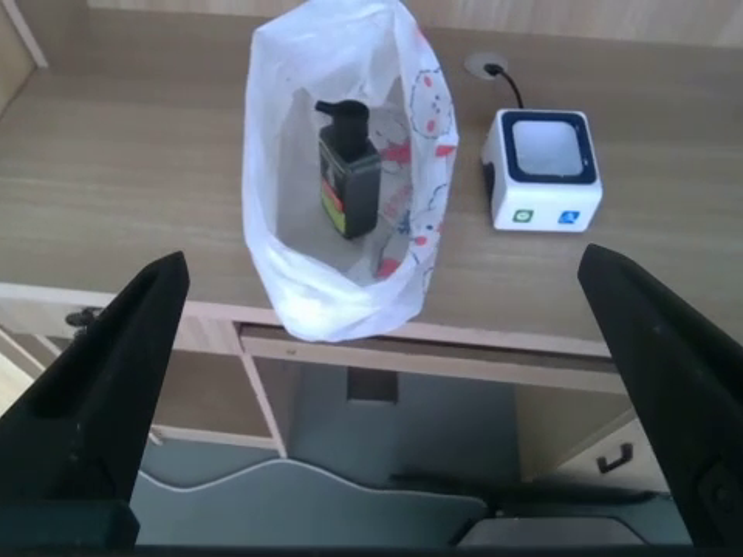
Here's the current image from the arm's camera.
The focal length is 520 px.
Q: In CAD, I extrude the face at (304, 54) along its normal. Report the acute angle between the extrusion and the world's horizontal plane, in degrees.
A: 11°
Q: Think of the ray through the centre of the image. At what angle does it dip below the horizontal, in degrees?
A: 56°
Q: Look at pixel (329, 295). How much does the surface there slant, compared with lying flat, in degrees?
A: 79°
